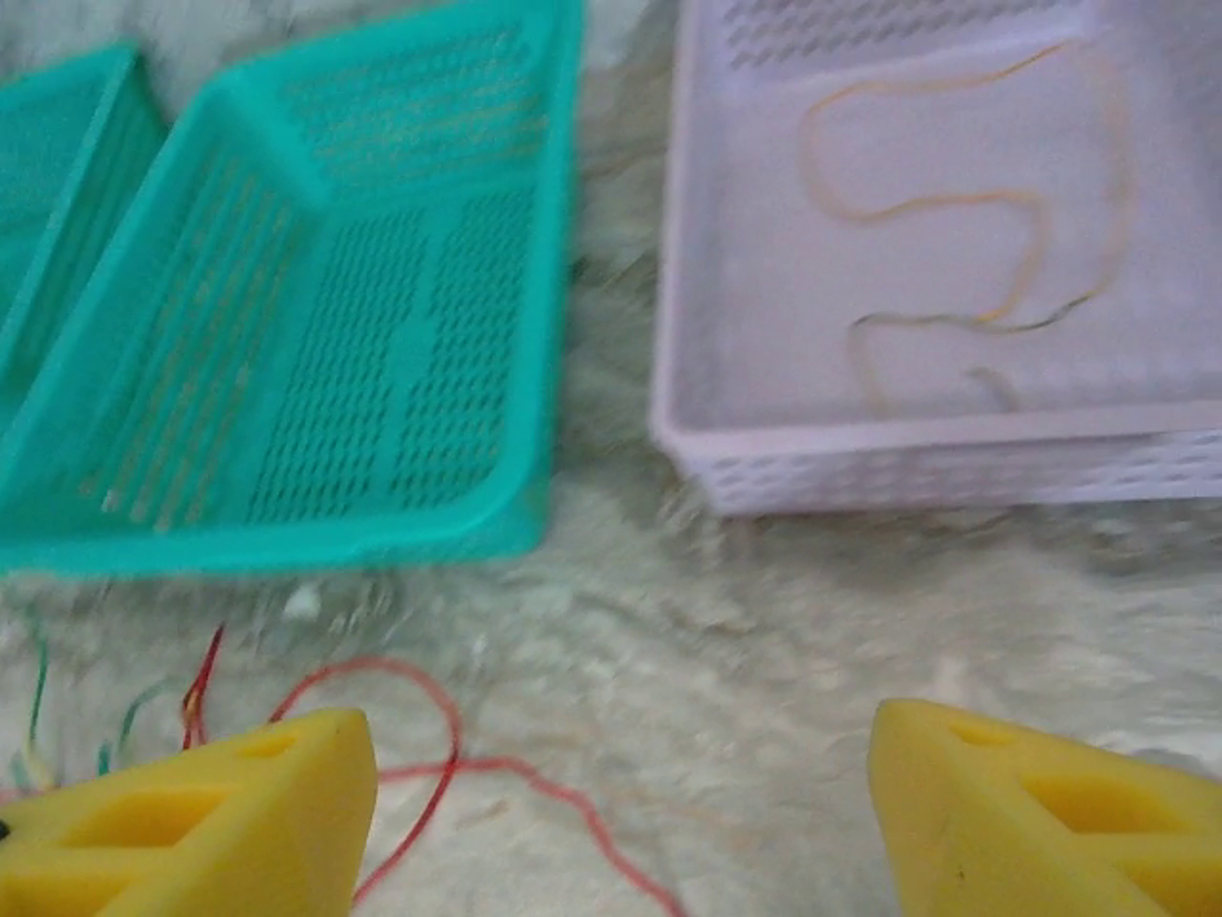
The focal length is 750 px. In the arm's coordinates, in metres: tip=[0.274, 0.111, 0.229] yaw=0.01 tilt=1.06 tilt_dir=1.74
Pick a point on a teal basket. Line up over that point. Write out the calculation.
Teal basket: pixel (298, 373)
Spot straight below the gripper: (789, 879)
Offset right in the picture ≈ -0.259 m
Offset up in the picture ≈ 0.282 m
Picture right, in the arm's axes = (cos(yaw), sin(yaw)) = (cos(0.01), sin(0.01)) = (1.000, 0.010)
Picture up, in the arm's axes = (-sin(yaw), cos(yaw)) = (-0.010, 1.000)
Move = offset right × picture right + offset up × picture up = -0.259 × (1.000, 0.010) + 0.282 × (-0.010, 1.000) = (-0.262, 0.279) m
Target = tip + move = (0.274, 0.111) + (-0.262, 0.279) = (0.012, 0.390) m
Length of the move = √((-0.262)² + 0.279²) = 0.383 m
Already lined up (within 0.02 m)? 0.383 ≥ 0.02, so no
